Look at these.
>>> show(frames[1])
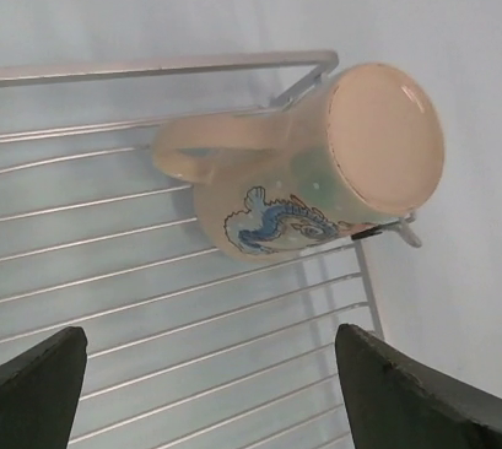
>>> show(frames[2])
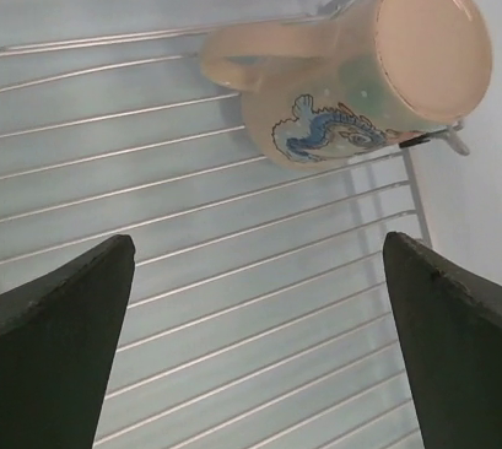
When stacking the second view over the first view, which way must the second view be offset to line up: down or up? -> down
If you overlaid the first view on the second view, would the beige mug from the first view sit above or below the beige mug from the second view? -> below
